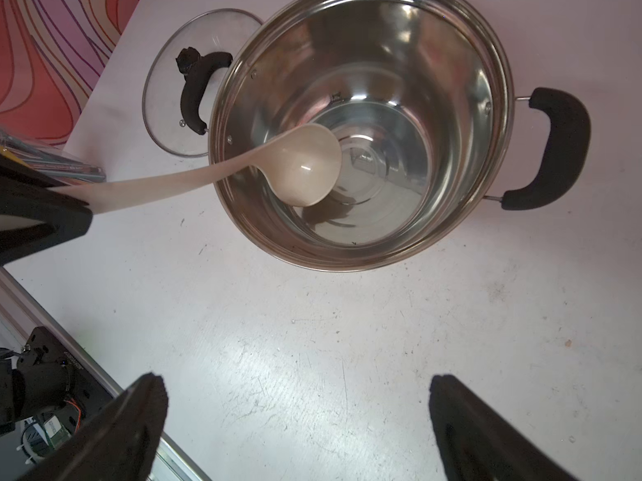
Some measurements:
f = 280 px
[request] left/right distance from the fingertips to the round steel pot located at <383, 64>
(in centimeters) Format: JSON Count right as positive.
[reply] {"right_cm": 8.8}
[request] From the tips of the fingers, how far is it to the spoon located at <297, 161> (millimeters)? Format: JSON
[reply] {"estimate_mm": 245}
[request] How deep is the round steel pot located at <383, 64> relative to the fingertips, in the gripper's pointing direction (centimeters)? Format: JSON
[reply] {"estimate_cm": 29.6}
